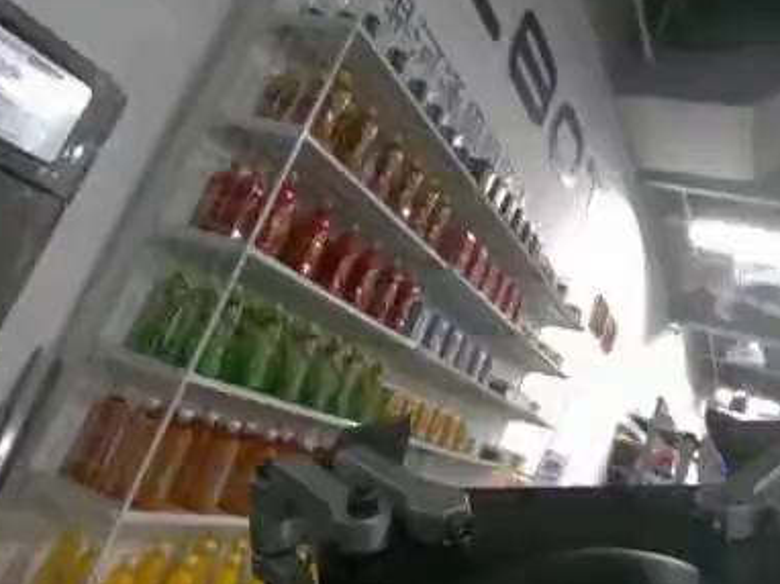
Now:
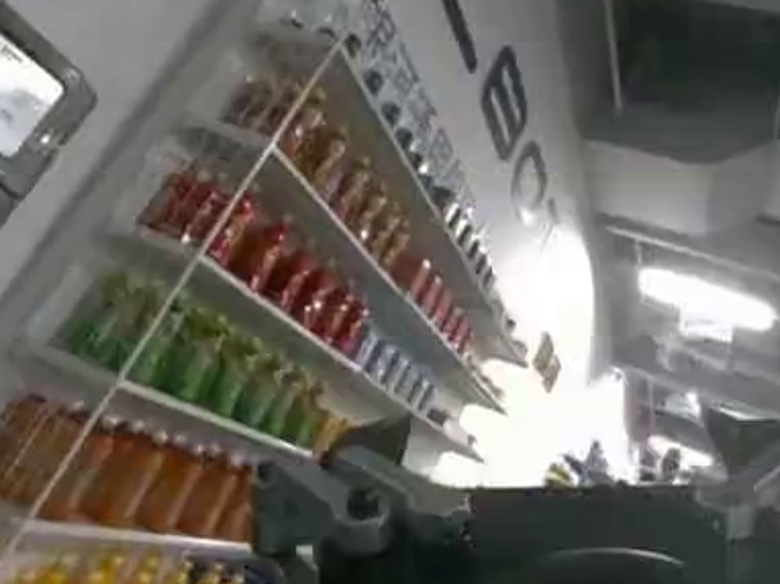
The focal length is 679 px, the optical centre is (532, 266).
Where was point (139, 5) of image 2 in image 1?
[163, 11]
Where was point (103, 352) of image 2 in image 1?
[171, 349]
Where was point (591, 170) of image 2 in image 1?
[628, 126]
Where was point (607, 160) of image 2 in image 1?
[644, 114]
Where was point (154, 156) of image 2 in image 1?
[196, 156]
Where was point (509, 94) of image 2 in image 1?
[536, 58]
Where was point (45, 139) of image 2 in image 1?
[83, 143]
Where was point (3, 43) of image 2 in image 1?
[29, 53]
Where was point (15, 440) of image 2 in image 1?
[104, 438]
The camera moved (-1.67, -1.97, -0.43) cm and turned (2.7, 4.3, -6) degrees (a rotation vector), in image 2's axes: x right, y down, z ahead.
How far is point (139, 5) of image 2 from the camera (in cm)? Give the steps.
In image 1: (163, 11)
Lens distortion: small
Without the rotation = (163, 11) rotated by (-2.7, -4.3, 6) degrees = (130, -4)
Shift in x = 130 - 139 = -9 px, too small to triangulate
Depth ≈ 161.0 cm
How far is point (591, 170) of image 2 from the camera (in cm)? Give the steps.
In image 1: (628, 126)
Lens distortion: small
Without the rotation = (628, 126) rotated by (-2.7, -4.3, 6) degrees = (588, 168)
Shift in x = 588 - 591 = -3 px, too small to triangulate
Depth ≈ 532.8 cm
